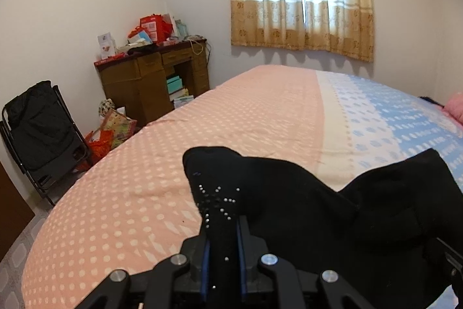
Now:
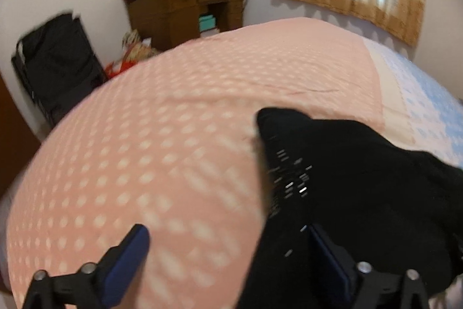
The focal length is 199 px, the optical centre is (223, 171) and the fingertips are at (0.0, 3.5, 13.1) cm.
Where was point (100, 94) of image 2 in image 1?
[82, 184]
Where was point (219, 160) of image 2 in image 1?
[165, 240]
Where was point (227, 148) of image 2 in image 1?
[171, 231]
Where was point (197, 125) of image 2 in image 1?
[151, 215]
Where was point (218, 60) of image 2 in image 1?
[169, 149]
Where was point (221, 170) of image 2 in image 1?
[167, 247]
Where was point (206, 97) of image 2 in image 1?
[157, 191]
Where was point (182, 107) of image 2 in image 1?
[141, 200]
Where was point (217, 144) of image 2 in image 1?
[165, 228]
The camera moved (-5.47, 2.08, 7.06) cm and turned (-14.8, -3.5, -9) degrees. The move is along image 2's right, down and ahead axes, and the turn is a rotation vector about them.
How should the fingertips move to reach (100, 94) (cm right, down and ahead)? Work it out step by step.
In image 1: (82, 184)
Lens distortion: too large to triangulate
Depth by eye ≈ 24.2 cm
Right of the camera ≈ -18.7 cm
Down from the camera ≈ -11.7 cm
From the fingertips = (right, down, depth) - fingertips = (-18.7, -11.7, 24.2) - (0.0, 3.5, 13.1) = (-18.7, -15.2, 11.1) cm
Would the fingertips close on that exact spot? no
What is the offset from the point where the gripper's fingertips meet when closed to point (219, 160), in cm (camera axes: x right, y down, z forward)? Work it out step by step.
In image 1: (165, 240)
Lens distortion: too large to triangulate
Depth by eye ≈ 14.8 cm
Right of the camera = (x - centre x) × depth / focal length = (219 - 223) × 14.8 / 199 = -0.3 cm
Down from the camera = (y - centre y) × depth / focal length = (160 - 171) × 14.8 / 199 = -0.8 cm
From the fingertips = (right, down, depth) - fingertips = (-0.3, -0.8, 14.8) - (0.0, 3.5, 13.1) = (-0.3, -4.3, 1.7) cm
Would the fingertips close on that exact spot? no
